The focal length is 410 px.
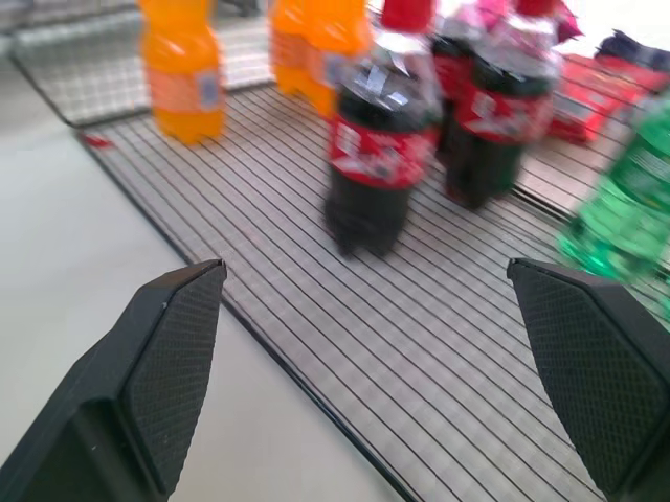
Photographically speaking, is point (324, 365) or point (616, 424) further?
point (324, 365)

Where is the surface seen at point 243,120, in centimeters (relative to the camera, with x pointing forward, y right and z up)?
(42.2, -8.8, 13.3)

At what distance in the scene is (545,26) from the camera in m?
0.257

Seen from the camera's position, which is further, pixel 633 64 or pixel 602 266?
pixel 633 64

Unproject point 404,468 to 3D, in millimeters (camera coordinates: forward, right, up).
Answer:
(189, 35, -101)

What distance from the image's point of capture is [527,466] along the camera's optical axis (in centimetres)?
19.6

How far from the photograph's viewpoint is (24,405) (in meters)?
0.189

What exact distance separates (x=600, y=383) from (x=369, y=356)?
17.2 centimetres

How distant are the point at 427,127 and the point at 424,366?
0.441 feet

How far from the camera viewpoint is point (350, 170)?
23.7 cm

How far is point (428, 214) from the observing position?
33.7 cm

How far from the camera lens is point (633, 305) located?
0.222ft

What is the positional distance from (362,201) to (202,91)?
0.582ft

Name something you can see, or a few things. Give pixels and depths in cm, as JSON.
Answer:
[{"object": "cola bottles", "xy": [379, 145], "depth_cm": 22.5}]

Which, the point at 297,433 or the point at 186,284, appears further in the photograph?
the point at 297,433

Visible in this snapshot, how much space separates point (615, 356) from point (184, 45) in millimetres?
333

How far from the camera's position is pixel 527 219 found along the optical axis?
0.342m

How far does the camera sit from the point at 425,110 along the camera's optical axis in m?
0.222
